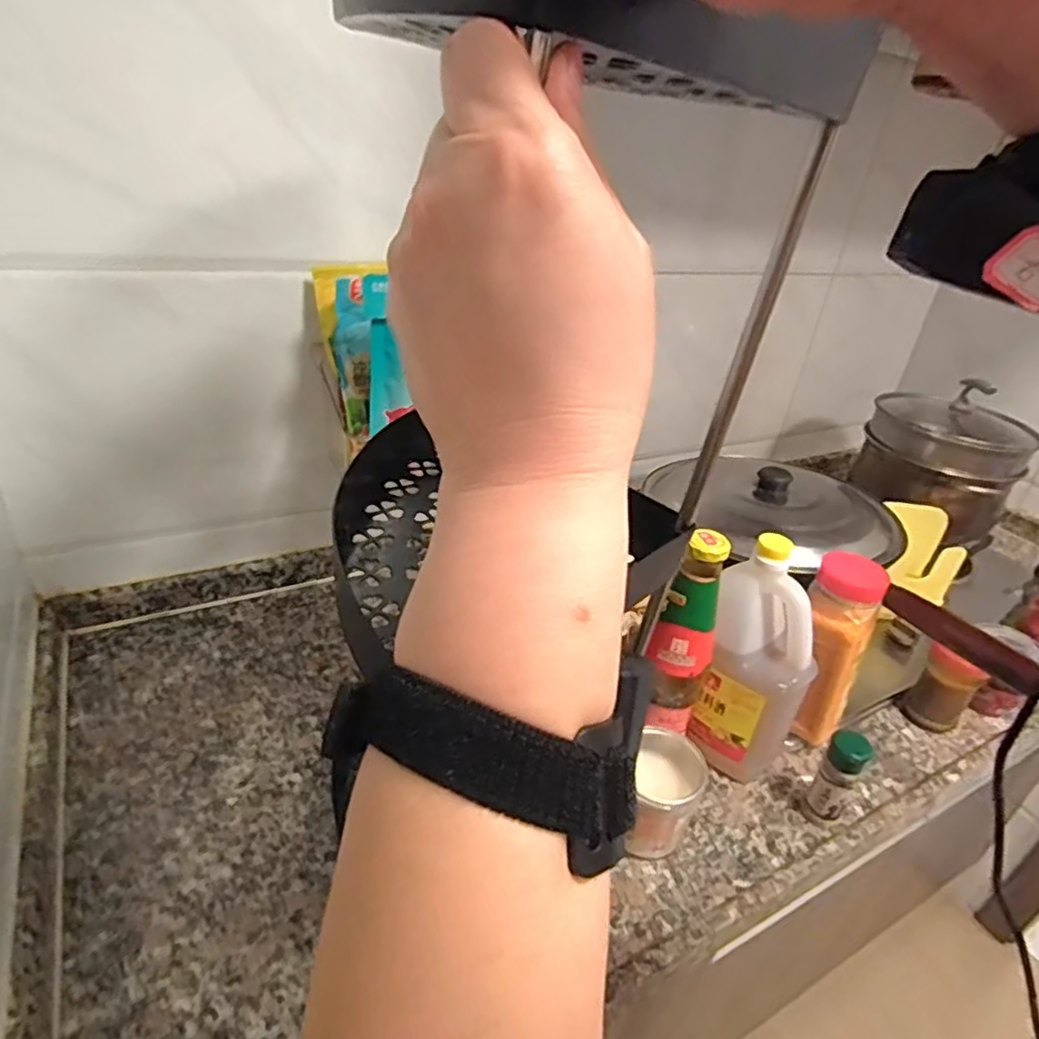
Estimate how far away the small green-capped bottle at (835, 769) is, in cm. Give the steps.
Edges: (859, 732), (816, 819)
True span ≈ 9.2 cm
Apparent span = √((859 - 816)² + (819 - 732)²) = 97 px
Focal length ≈ 650 px
Depth = focal length · true span / apparent span = 650 · 9.2 / 97 = 61.6 cm
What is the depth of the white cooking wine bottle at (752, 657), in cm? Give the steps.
Edges: (787, 537), (734, 781)
True span ≈ 24.5 cm
Apparent span = √((787 - 734)² + (781 - 537)²) = 250 px
Depth = focal length · true span / apparent span = 650 · 24.5 / 250 = 63.7 cm
